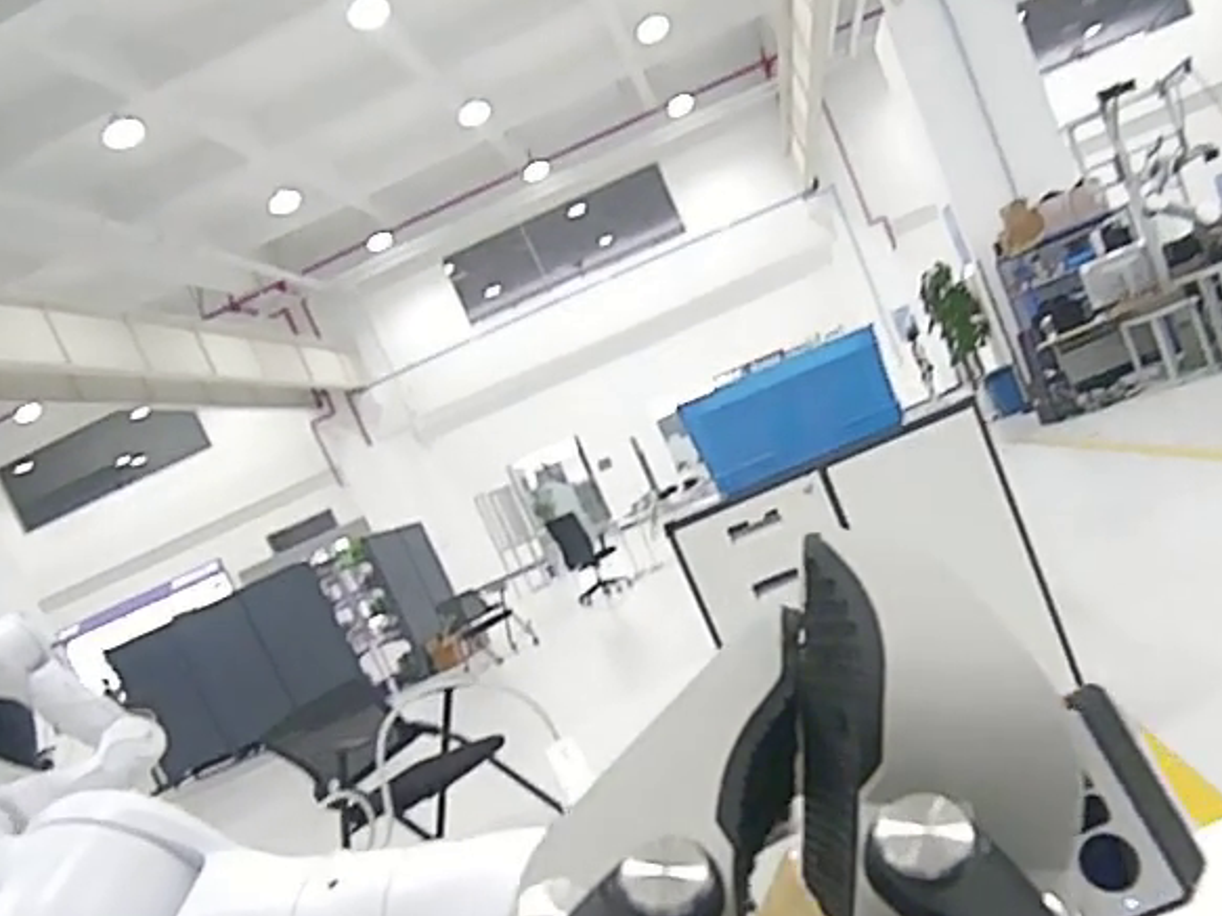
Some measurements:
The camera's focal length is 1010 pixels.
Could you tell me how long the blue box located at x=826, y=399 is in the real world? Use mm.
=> 405mm
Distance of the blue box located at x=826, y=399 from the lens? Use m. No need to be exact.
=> 1.99m
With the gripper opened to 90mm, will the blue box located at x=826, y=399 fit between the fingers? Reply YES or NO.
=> NO
